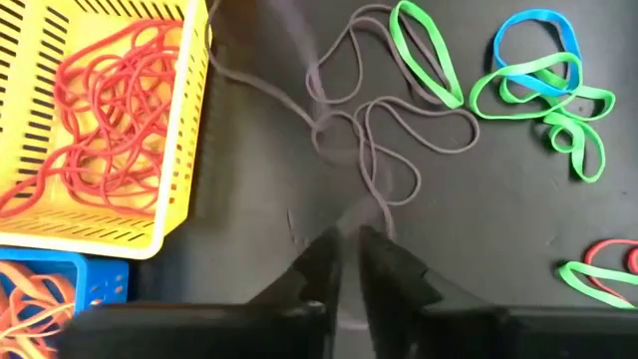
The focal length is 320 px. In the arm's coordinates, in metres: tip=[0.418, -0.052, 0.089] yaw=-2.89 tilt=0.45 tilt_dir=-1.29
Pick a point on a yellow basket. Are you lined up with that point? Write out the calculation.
Yellow basket: pixel (50, 28)
Spot straight below the gripper: (341, 228)
Offset right in the picture ≈ -0.176 m
Offset up in the picture ≈ 0.122 m
Picture right, in the arm's axes = (cos(yaw), sin(yaw)) = (cos(-2.89), sin(-2.89)) = (-0.969, -0.249)
Picture up, in the arm's axes = (-sin(yaw), cos(yaw)) = (0.249, -0.969)
Move = offset right × picture right + offset up × picture up = -0.176 × (-0.969, -0.249) + 0.122 × (0.249, -0.969) = (0.201, -0.074) m
Goal = tip + move = (0.418, -0.052) + (0.201, -0.074) = (0.619, -0.126) m
Distance to move = √(0.201² + (-0.074)²) = 0.214 m
Lined up (within 0.02 m)? 0.214 ≥ 0.02, so no
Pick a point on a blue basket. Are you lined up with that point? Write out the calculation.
Blue basket: pixel (98, 275)
Spot straight below the gripper: (341, 228)
Offset right in the picture ≈ -0.121 m
Offset up in the picture ≈ -0.022 m
Picture right, in the arm's axes = (cos(yaw), sin(yaw)) = (cos(-2.89), sin(-2.89)) = (-0.969, -0.249)
Picture up, in the arm's axes = (-sin(yaw), cos(yaw)) = (0.249, -0.969)
Move = offset right × picture right + offset up × picture up = -0.121 × (-0.969, -0.249) + (-0.022) × (0.249, -0.969) = (0.112, 0.051) m
Goal = tip + move = (0.418, -0.052) + (0.112, 0.051) = (0.530, -0.001) m
Distance to move = √(0.112² + 0.051²) = 0.123 m
Lined up (within 0.02 m)? 0.123 ≥ 0.02, so no
